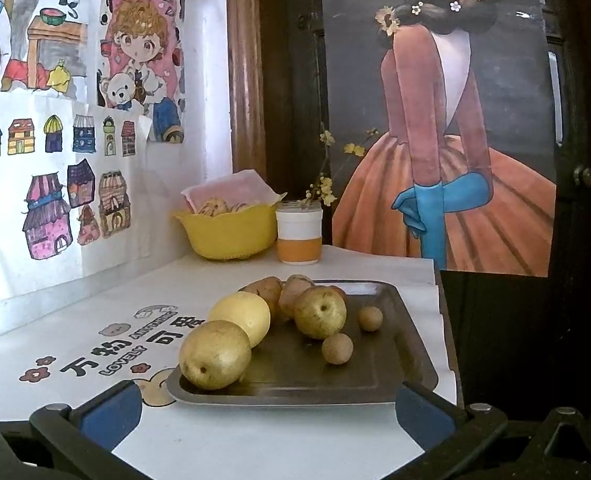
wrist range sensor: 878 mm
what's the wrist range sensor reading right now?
it reads 878 mm
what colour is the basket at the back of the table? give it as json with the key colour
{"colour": "yellow"}
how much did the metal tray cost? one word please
unknown
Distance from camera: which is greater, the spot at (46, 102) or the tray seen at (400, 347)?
The spot at (46, 102) sits farther back.
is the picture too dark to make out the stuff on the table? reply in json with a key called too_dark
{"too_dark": false}
